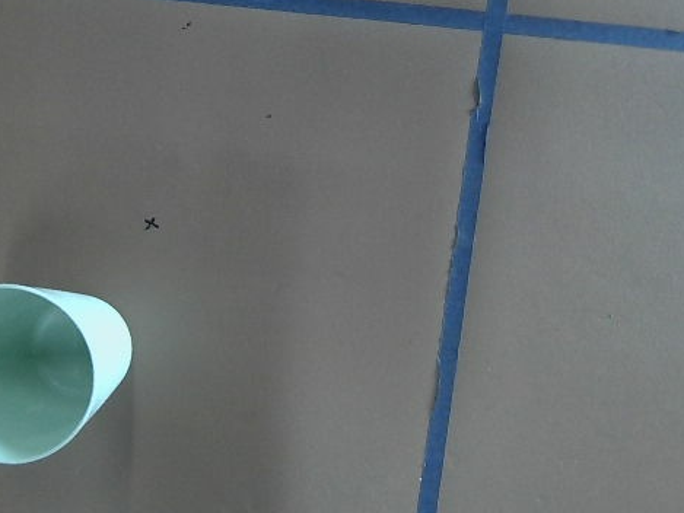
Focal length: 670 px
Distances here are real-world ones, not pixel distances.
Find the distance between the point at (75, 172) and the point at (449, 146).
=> ~20.0 cm
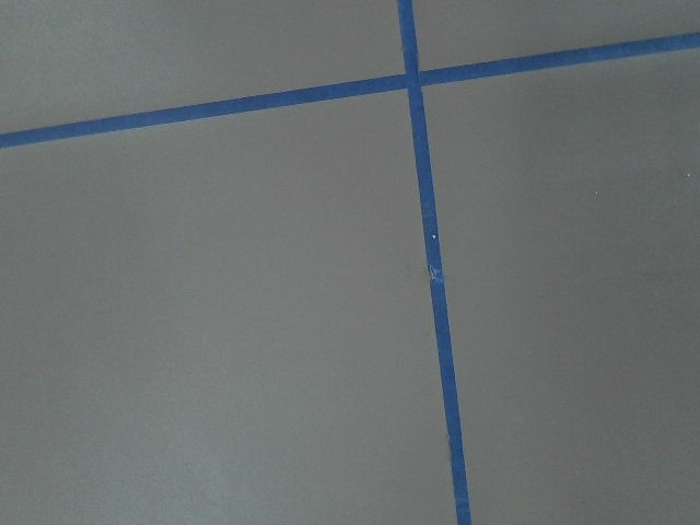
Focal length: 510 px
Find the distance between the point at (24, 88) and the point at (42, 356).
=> ~19.8 cm
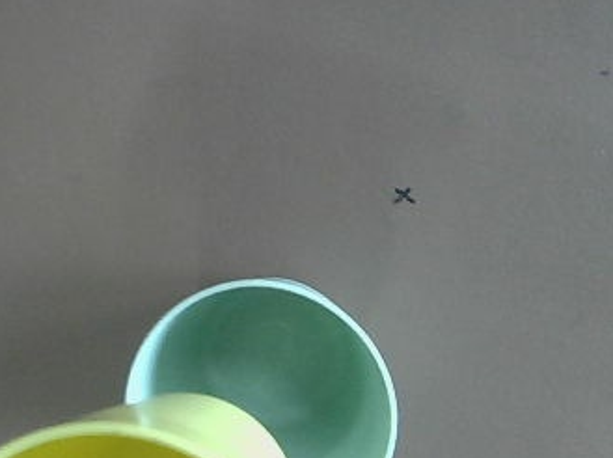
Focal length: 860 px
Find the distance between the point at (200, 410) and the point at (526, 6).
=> ~19.2 cm
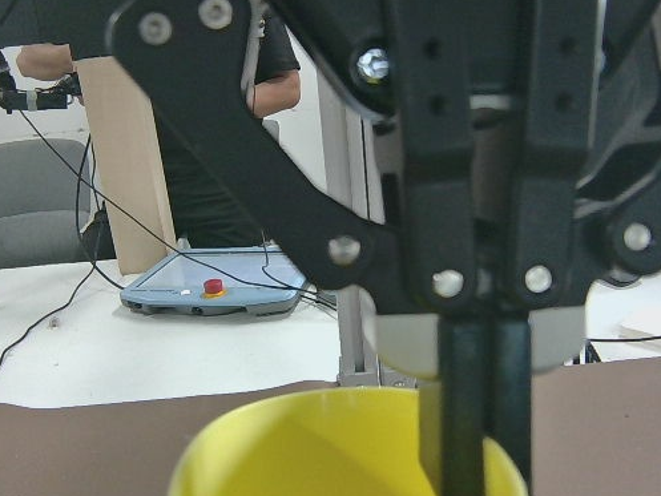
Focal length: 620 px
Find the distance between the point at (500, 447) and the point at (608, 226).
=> ~4.8 cm
